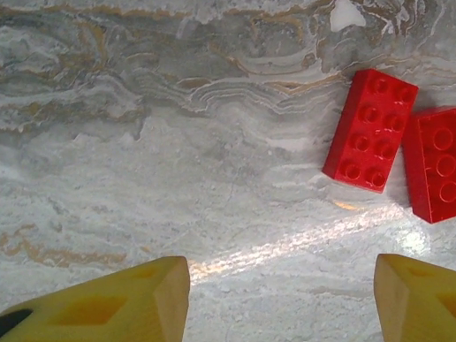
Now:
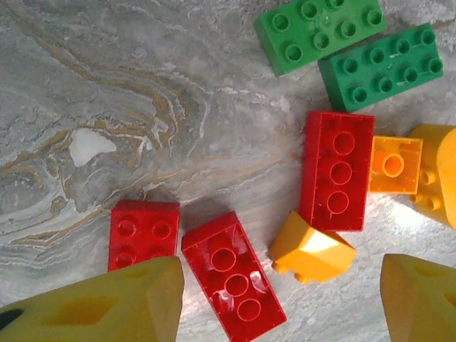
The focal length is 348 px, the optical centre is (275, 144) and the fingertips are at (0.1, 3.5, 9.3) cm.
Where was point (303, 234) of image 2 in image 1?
out of view
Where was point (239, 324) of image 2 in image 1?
[438, 203]
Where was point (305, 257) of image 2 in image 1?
out of view
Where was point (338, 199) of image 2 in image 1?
out of view
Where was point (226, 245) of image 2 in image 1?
[449, 126]
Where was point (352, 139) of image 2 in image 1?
out of view
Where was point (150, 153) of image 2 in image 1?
[390, 36]
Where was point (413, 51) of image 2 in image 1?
out of view
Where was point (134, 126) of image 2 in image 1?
[384, 9]
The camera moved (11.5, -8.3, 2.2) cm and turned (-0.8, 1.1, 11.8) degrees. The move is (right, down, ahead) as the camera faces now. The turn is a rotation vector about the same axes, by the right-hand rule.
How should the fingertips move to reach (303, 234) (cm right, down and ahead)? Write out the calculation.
Same point in image 1: out of view, so can't triangulate
Depth ≈ 17.7 cm
Right of the camera = (x - centre x) × depth / focal length = (303 - 275) × 17.7 / 348 = 1.4 cm
Down from the camera = (y - centre y) × depth / focal length = (234 - 144) × 17.7 / 348 = 4.6 cm
From the fingertips = (right, down, depth) - fingertips = (1.4, 4.6, 17.7) - (0.1, 3.5, 9.3) = (1.3, 1.1, 8.4) cm
If I closed now, would that point be between the fingertips? no
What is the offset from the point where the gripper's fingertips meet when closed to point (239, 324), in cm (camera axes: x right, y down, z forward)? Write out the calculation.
Same point in image 1: (438, 203)
Lens distortion: small
With the camera's turn undone = (438, 203) rotated by (0.8, -1.1, -11.8) degrees = (438, 164)
Shift in x = 438 - 239 = 199 px
Pixels from centre = 438 - 275 = 163 px
Depth = (focal length × move right - pixels from centre × move ahead) / shift = (348 × 11.5 - 163 × 2.2) / 199 = (4002 - 358.6) / 199 = 3643.4 / 199 = 18.3 cm
Right of the camera = (x - centre x) × depth / focal length = (239 - 275) × 18.3 / 348 = -1.9 cm
Down from the camera = (y - centre y) × depth / focal length = (324 - 144) × 18.3 / 348 = 9.5 cm
From the fingertips = (right, down, depth) - fingertips = (-1.9, 9.5, 18.3) - (0.1, 3.5, 9.3) = (-2.0, 6.0, 9.0) cm
If I closed now, would that point be between the fingertips? no
